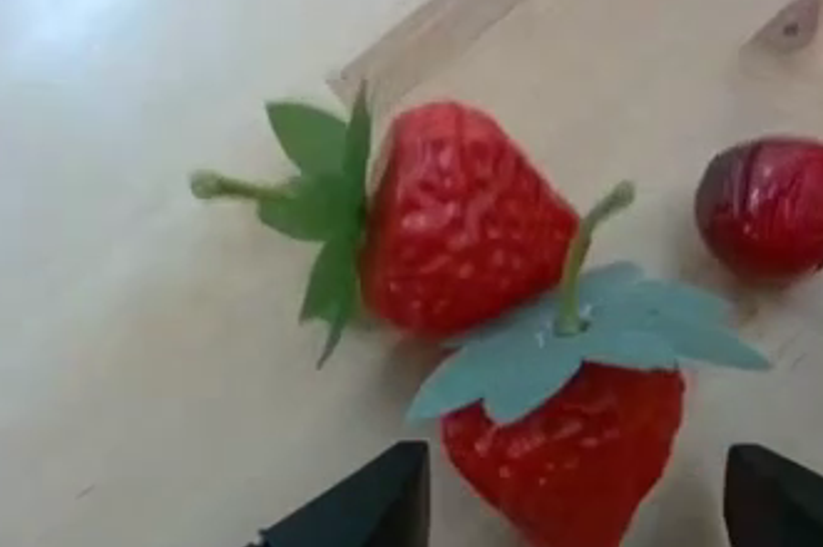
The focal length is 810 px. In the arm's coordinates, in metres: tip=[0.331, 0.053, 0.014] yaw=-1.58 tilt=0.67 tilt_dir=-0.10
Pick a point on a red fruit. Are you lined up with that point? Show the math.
Red fruit: at (468, 220)
Where the gripper would land if lowered straight down: (581, 476)
Error right in the picture: about -0.015 m
Error up in the picture: about 0.031 m
Picture right, in the arm's axes = (cos(yaw), sin(yaw)) = (cos(-1.58), sin(-1.58)) = (-0.009, -1.000)
Picture up, in the arm's axes = (-sin(yaw), cos(yaw)) = (1.000, -0.009)
Move = error right * picture right + error up * picture up = -0.015 * (-0.009, -1.000) + 0.031 * (1.000, -0.009) = (0.031, 0.015) m
Goal = tip + move = (0.331, 0.053) + (0.031, 0.015) = (0.362, 0.068) m
Length of the move = sqrt(0.031^2 + 0.015^2) = 0.034 m
Lined up (within 0.02 m)? 0.034 >= 0.02, so no
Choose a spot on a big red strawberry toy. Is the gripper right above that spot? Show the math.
Big red strawberry toy: at (553, 399)
Where the gripper would land if lowered straight down: (581, 476)
Error right in the picture: about -0.004 m
Error up in the picture: about 0.008 m
Picture right, in the arm's axes = (cos(yaw), sin(yaw)) = (cos(-1.58), sin(-1.58)) = (-0.009, -1.000)
Picture up, in the arm's axes = (-sin(yaw), cos(yaw)) = (1.000, -0.009)
Move = error right * picture right + error up * picture up = -0.004 * (-0.009, -1.000) + 0.008 * (1.000, -0.009) = (0.008, 0.004) m
Goal = tip + move = (0.331, 0.053) + (0.008, 0.004) = (0.339, 0.057) m
Length of the move = sqrt(0.008^2 + 0.004^2) = 0.009 m
Lined up (within 0.02 m)? 0.009 < 0.02, so yes
